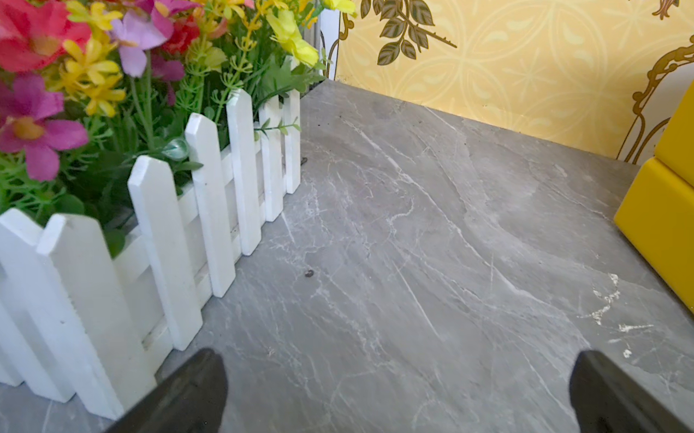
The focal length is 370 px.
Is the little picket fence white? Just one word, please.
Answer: Yes
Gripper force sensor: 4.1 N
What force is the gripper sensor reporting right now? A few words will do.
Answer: It reads 4.1 N.
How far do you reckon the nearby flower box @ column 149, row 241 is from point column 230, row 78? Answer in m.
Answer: roughly 0.088 m
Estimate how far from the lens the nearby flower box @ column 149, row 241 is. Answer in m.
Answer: 0.182 m, roughly.
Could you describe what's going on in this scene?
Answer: A grey marble-patterned surface with white veins stretches across the view, with colourful flowers behind a white picket fence on the left. A bright yellow object sits at the right edge, and a pale yellow patterned wall with leaf designs is at the back. Two dark, blurry gripper tips poke in at the bottom.
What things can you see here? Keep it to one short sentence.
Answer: I can see colourful flowers, a picket fence, a grey marbled surface, a yellow object, a patterned wall and two dark gripper tips.
